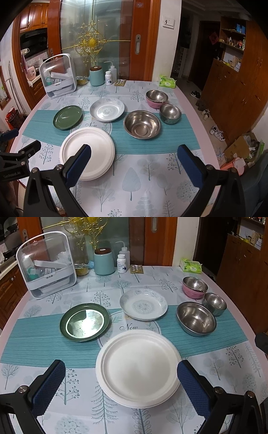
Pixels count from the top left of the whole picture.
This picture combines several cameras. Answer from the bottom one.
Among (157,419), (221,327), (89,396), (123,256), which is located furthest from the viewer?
(123,256)

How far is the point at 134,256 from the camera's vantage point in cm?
76.8

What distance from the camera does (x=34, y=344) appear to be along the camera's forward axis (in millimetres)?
363

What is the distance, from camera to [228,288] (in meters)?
1.741

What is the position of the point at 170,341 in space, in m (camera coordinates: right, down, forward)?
(0.113, 0.049, 0.406)

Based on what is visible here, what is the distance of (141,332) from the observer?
0.404 m

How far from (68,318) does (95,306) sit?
108 mm

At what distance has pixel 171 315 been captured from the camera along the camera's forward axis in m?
0.483

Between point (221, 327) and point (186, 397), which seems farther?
point (221, 327)

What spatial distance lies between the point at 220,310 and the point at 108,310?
0.435 metres

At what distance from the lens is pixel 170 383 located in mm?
311

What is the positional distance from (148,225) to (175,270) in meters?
0.319

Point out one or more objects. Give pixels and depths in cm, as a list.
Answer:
- green plate (84, 322): 43.7 cm
- white plate (138, 367): 34.6 cm

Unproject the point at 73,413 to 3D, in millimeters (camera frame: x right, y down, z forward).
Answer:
(-140, 216, 244)

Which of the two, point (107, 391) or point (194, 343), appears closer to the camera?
point (107, 391)

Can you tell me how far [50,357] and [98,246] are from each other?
0.652 m

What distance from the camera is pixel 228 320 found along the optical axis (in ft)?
1.575

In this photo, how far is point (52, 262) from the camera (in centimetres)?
46.1
